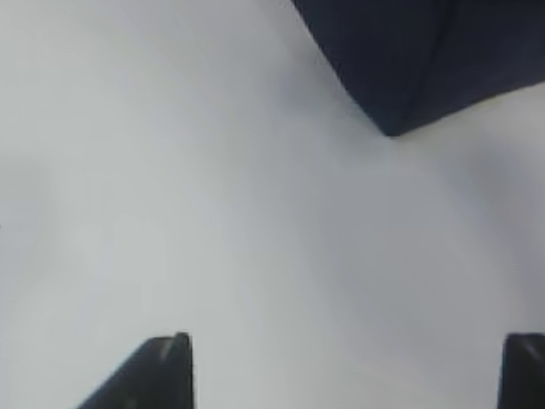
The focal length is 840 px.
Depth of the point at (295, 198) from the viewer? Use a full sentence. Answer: The distance from the camera to the point at (295, 198) is 14.3 in.
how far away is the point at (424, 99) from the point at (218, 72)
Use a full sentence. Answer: Between the point at (218, 72) and the point at (424, 99), the distance is 3.9 in.
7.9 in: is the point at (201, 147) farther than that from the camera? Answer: yep
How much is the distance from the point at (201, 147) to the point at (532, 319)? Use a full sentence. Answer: The vector from the point at (201, 147) to the point at (532, 319) has a length of 6.3 in.
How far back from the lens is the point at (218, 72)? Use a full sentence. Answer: The distance from the camera to the point at (218, 72) comes out to 15.2 in.
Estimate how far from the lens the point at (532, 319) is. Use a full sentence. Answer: The depth of the point at (532, 319) is 13.6 in.
